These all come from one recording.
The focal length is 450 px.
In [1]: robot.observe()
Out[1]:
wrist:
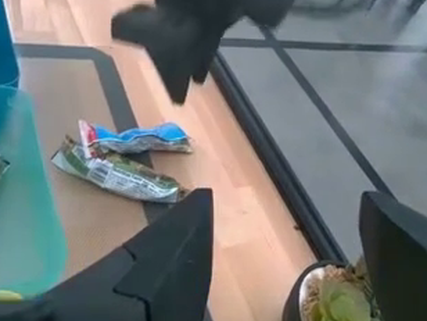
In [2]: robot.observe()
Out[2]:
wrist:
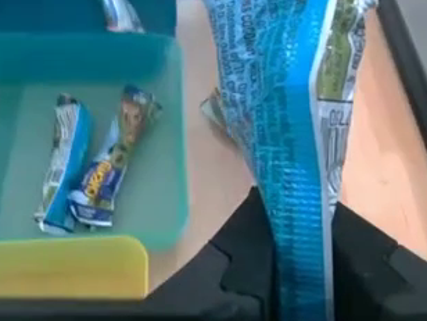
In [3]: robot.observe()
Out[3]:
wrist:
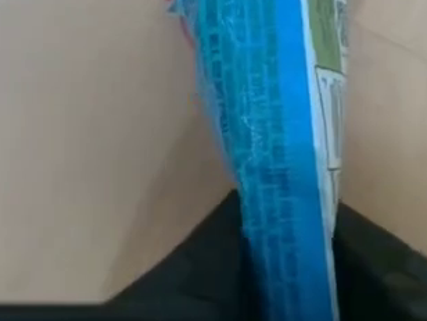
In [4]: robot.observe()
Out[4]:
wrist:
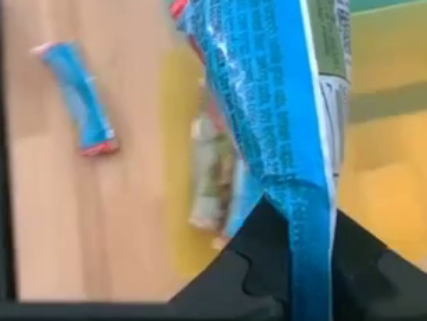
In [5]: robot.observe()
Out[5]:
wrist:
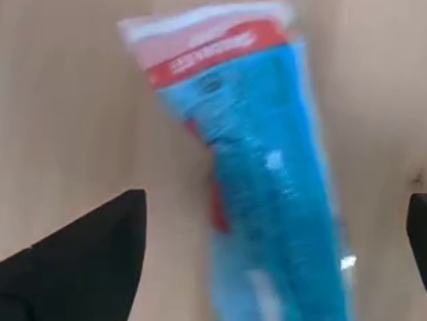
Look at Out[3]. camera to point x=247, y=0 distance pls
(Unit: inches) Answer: Estimated at 3.1 in.
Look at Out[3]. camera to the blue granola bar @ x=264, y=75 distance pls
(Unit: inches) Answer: 3.0 in or so.
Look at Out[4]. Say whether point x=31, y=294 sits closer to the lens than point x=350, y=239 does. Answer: no
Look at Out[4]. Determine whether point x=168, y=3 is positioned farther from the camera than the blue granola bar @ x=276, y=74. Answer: yes
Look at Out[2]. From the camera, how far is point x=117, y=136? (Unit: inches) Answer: The camera is 16.0 in from point x=117, y=136.
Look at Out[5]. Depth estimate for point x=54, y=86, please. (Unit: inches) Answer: Looks like 4.7 in.
